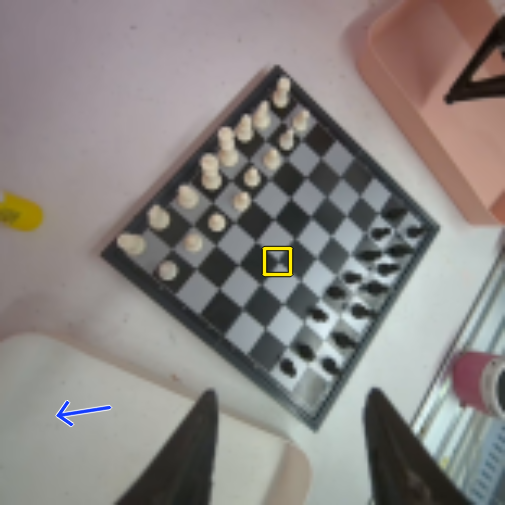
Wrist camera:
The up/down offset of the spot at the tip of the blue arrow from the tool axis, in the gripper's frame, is 5 inches down.
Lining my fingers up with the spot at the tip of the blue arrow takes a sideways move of 8 inches to the left.
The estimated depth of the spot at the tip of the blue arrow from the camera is 9 inches.
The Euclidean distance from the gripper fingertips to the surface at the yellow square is 7 inches.
